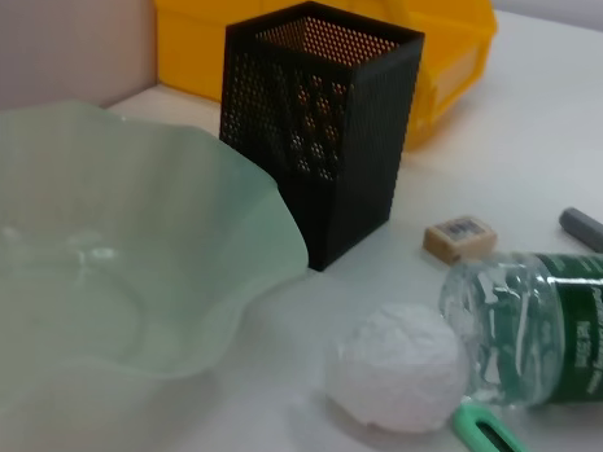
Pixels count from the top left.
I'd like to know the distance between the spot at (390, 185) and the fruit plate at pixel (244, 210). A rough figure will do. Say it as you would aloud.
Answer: four inches
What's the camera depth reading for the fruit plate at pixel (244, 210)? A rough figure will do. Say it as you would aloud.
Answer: fourteen inches
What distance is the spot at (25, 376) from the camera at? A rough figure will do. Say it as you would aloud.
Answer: twelve inches
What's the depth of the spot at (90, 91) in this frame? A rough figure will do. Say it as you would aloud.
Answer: twenty-one inches
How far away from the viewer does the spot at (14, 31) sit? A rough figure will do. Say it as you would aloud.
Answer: eighteen inches
